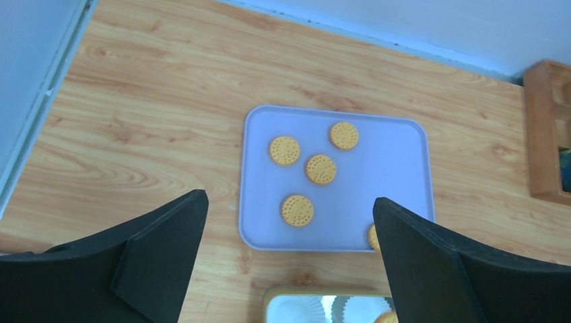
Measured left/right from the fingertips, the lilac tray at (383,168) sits 15 cm to the right.
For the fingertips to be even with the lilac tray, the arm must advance 22 cm.
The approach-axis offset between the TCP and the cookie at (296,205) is 15 cm.
